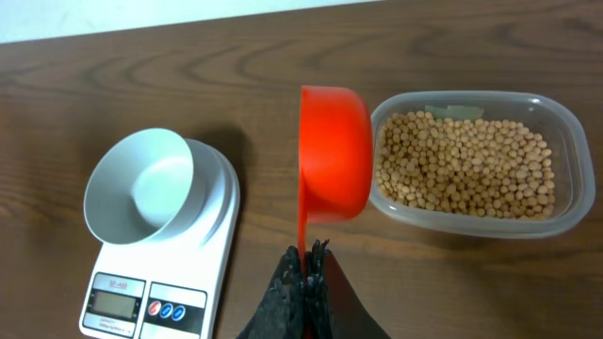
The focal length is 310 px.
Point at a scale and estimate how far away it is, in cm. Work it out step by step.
Pixel: (152, 299)
Opposite edges: (92, 231), (231, 238)
Size in the image = √((231 - 92)² + (238 - 231)²) = 139 px
Real size ≈ 12.6 cm
Depth = focal length × real size / size in the image = 310 × 12.6 / 139 = 28.1 cm
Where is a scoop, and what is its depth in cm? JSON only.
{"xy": [335, 135], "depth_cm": 10.2}
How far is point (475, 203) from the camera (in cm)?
24.7
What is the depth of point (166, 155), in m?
0.333
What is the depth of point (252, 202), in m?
0.345
